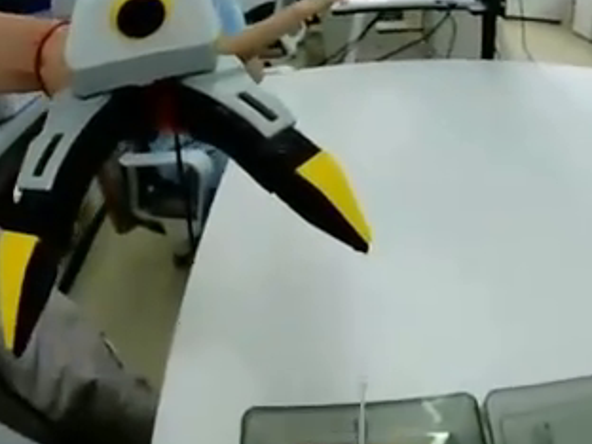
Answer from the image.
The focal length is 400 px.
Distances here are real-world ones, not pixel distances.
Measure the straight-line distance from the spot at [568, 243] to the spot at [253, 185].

approx. 30.4 centimeters

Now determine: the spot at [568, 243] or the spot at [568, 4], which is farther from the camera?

the spot at [568, 4]

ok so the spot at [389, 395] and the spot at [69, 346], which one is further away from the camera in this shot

the spot at [69, 346]

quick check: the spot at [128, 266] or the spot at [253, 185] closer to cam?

the spot at [253, 185]

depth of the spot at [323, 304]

approx. 27.8 centimeters

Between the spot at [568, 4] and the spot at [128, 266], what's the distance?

approx. 499.0 centimeters

